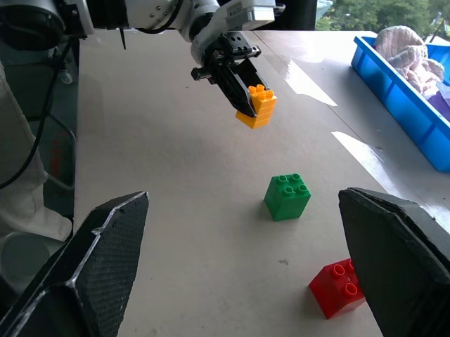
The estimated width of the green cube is 5cm.
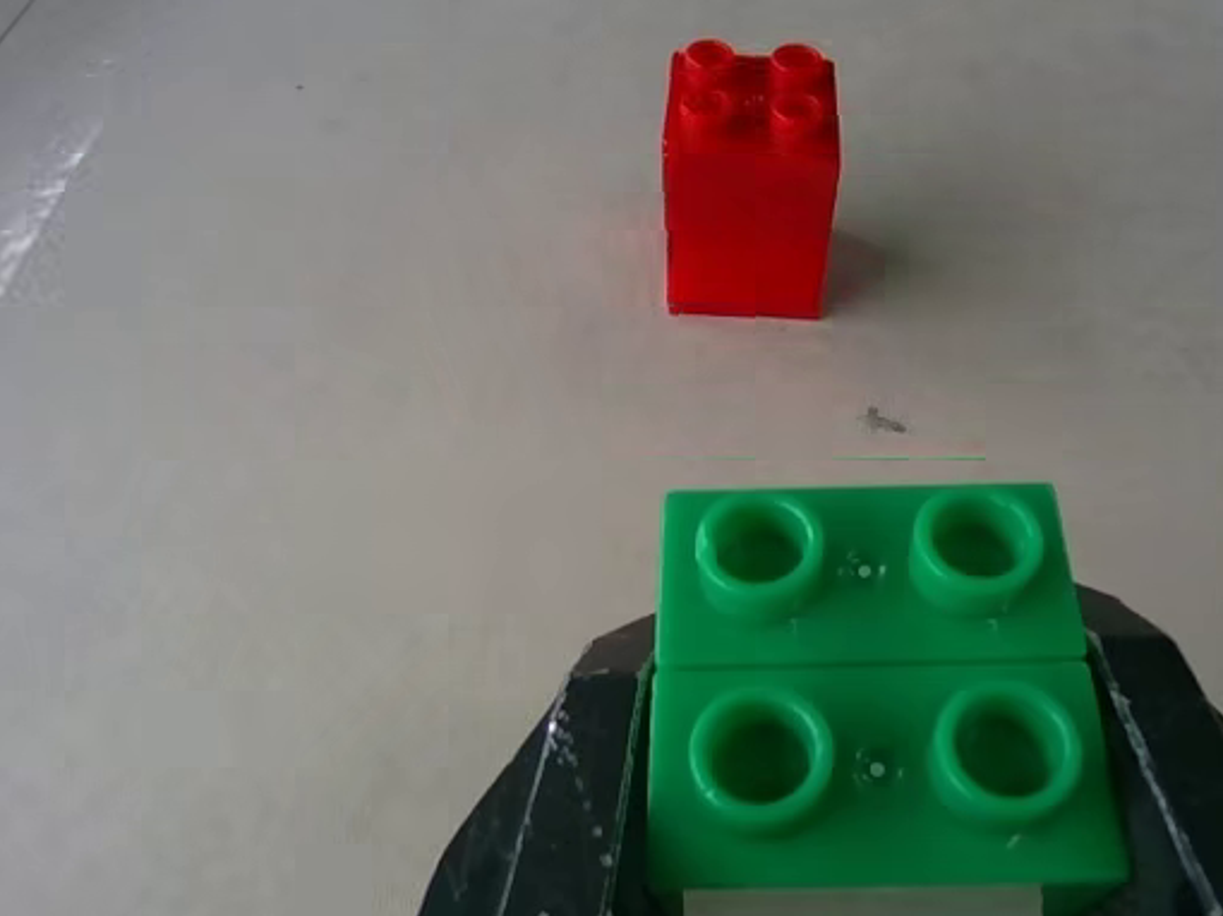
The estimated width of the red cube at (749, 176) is 3cm.
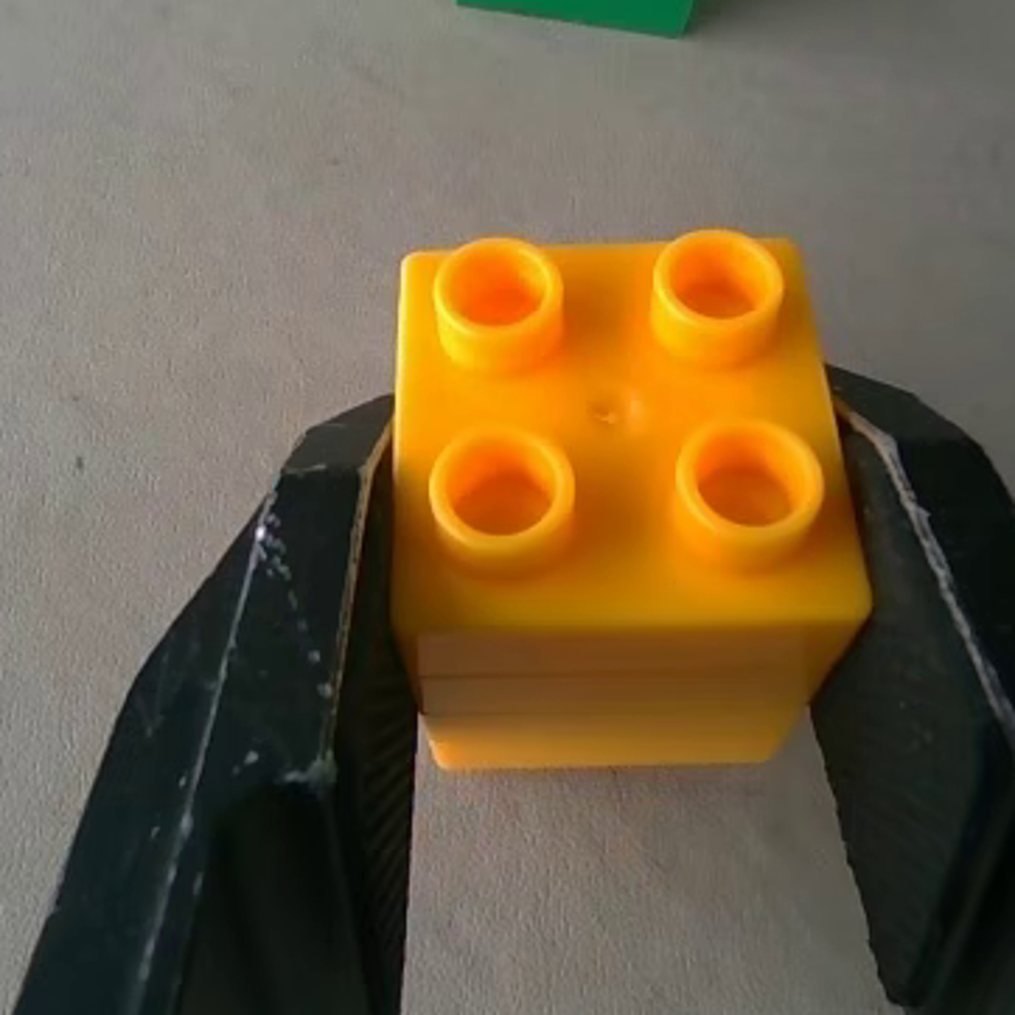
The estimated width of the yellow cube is 3cm.
